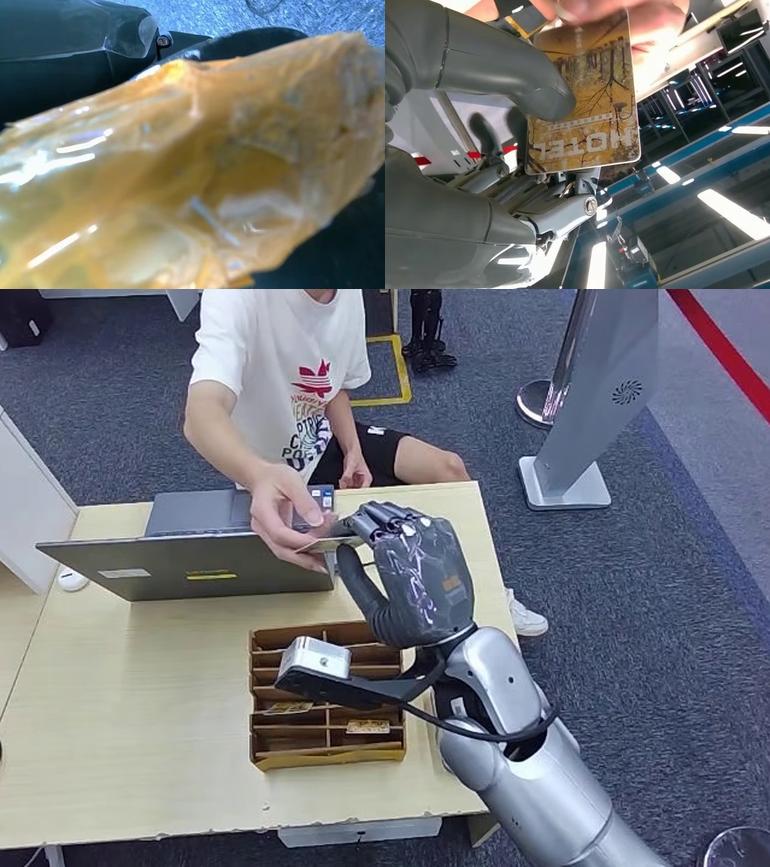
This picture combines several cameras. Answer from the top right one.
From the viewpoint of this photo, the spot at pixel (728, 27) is 2.45 m away.
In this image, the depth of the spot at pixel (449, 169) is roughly 1.26 m.
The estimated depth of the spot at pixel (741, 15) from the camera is 2.38 m.
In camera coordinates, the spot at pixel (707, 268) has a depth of 1.88 m.
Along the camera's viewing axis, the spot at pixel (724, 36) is 2.48 m out.
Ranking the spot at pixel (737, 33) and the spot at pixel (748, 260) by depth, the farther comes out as the spot at pixel (737, 33).
